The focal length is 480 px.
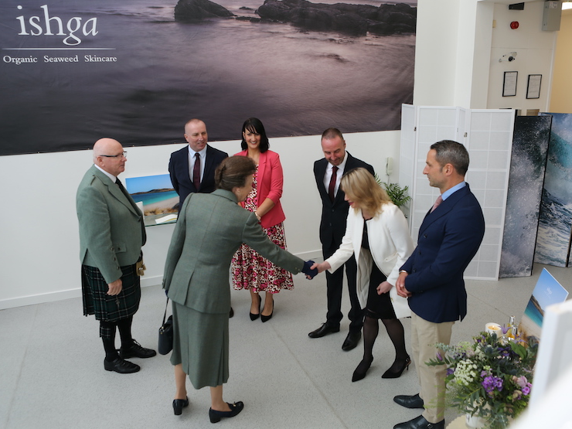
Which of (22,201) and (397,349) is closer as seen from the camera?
(397,349)

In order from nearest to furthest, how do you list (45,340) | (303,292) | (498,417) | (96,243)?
(498,417), (96,243), (45,340), (303,292)

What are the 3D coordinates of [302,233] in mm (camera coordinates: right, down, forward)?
(198, 228, 5680)

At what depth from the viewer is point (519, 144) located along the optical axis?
489cm

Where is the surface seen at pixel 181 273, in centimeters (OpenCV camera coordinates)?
(-58, 33, 272)

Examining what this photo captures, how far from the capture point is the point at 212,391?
298cm

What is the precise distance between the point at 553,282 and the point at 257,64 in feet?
12.4

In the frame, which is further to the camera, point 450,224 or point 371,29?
point 371,29

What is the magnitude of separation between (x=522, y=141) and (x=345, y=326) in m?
2.67

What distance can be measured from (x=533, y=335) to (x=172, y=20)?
13.6ft

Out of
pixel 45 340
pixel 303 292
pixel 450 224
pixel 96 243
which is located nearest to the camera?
pixel 450 224

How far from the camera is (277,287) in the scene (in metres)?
4.33

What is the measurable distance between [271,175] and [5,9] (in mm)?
2665

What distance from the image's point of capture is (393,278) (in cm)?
298

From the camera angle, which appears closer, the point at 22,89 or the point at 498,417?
the point at 498,417

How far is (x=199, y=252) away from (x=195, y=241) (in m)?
0.06

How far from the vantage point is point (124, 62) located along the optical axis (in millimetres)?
4621

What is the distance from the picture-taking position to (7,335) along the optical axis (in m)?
4.22

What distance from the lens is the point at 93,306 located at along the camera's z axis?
3455mm

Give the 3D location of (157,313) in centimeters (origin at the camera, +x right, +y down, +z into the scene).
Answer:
(-120, 93, 456)

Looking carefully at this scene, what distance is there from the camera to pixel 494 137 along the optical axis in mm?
4701

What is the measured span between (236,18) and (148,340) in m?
3.24

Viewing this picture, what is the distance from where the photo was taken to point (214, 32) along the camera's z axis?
4.89m
